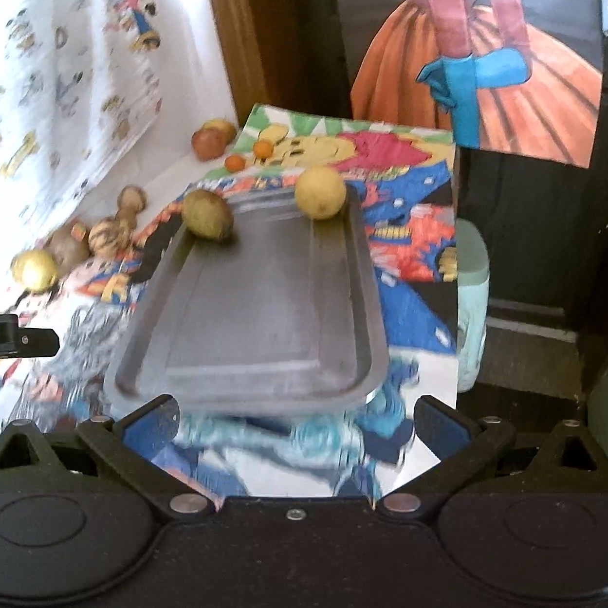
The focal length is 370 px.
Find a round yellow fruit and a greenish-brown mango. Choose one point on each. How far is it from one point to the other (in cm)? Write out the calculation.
Round yellow fruit: pixel (321, 192), depth ≈ 35.0 cm
Greenish-brown mango: pixel (207, 213), depth ≈ 36.5 cm
Gap across the image ≈ 11.9 cm
Depth gap = 36.5 - 35.0 = 1.5 cm
Straight-line distance = √(gap across the image² + depth gap²) = √(11.9² + 1.5²) = 12.0 cm
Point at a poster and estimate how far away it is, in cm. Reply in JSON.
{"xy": [487, 63], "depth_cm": 56.0}
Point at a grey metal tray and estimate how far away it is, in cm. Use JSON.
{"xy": [253, 316], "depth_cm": 29.3}
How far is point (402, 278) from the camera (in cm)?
29.3
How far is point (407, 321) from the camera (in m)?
0.259
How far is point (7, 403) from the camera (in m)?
0.250
